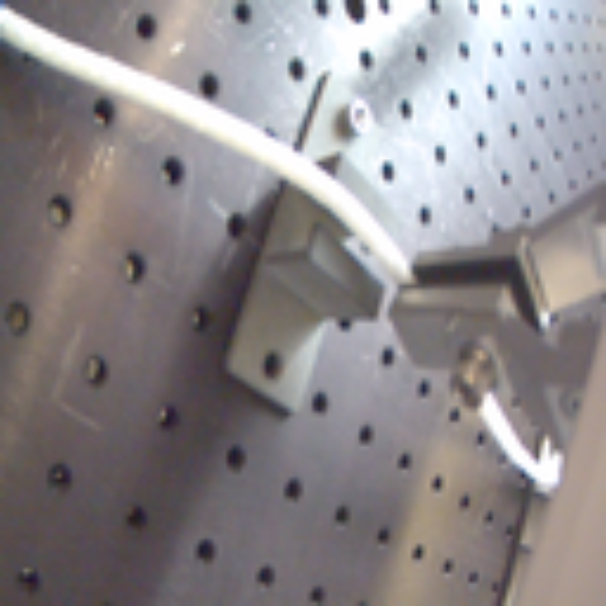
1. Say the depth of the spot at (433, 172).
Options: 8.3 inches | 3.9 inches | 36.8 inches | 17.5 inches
8.3 inches
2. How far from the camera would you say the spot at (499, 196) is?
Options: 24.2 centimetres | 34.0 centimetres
24.2 centimetres
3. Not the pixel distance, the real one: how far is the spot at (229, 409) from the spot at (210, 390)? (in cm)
0.8 centimetres
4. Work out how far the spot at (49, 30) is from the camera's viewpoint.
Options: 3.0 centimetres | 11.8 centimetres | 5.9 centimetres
11.8 centimetres
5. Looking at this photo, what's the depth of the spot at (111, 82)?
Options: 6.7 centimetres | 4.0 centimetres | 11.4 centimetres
11.4 centimetres
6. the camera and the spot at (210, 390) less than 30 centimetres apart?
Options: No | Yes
Yes
